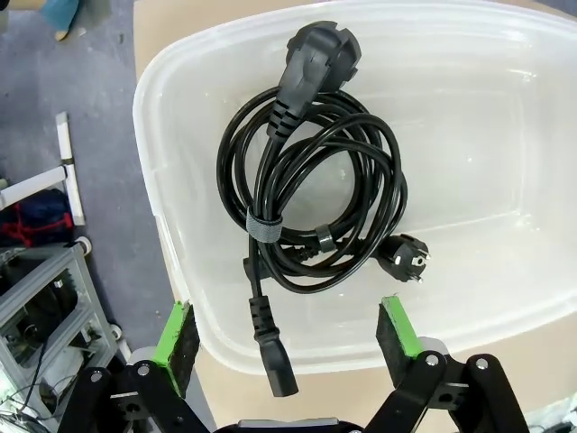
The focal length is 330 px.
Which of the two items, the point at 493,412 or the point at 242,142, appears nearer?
the point at 493,412

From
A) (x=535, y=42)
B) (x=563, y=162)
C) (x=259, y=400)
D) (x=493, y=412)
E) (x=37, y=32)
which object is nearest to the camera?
(x=493, y=412)

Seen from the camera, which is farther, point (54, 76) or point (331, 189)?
point (54, 76)

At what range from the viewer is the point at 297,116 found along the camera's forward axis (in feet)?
0.494

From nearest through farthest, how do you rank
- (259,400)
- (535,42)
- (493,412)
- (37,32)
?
1. (493,412)
2. (535,42)
3. (259,400)
4. (37,32)

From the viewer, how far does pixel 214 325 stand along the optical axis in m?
0.193

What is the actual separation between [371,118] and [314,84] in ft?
0.226

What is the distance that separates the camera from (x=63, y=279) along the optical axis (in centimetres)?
116.4

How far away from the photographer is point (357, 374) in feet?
1.178

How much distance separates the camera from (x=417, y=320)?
0.220 meters

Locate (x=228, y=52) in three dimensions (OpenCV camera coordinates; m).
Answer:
(-0.031, -0.088, 0.153)

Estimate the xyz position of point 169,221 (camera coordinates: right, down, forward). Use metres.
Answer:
(-0.066, 0.000, 0.175)

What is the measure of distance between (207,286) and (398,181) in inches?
5.71

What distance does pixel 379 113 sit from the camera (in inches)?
9.55

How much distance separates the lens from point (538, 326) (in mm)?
184

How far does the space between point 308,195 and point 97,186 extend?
1275mm

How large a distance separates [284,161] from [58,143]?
4.800 ft

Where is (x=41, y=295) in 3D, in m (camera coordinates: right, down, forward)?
(-1.111, 0.330, 1.159)

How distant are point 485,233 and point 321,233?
16.4cm

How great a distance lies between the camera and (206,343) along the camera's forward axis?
191 mm

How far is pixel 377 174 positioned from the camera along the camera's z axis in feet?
0.772

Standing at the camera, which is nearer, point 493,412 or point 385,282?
point 493,412

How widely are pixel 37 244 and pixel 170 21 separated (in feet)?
4.760
